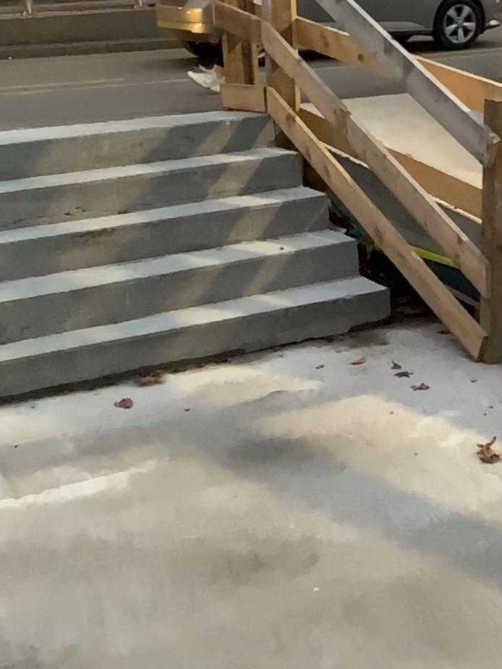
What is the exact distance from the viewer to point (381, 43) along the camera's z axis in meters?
4.60

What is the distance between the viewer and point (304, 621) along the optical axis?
272 cm

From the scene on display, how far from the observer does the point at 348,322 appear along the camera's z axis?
4858 millimetres

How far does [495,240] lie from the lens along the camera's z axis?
13.8 feet

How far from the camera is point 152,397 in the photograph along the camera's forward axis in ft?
14.4

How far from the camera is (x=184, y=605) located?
2861 millimetres

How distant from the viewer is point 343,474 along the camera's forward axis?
358 centimetres

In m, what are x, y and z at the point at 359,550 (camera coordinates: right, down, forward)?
(0.29, 0.57, 3.06)

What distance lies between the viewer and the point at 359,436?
3870 millimetres

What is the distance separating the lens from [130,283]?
490cm
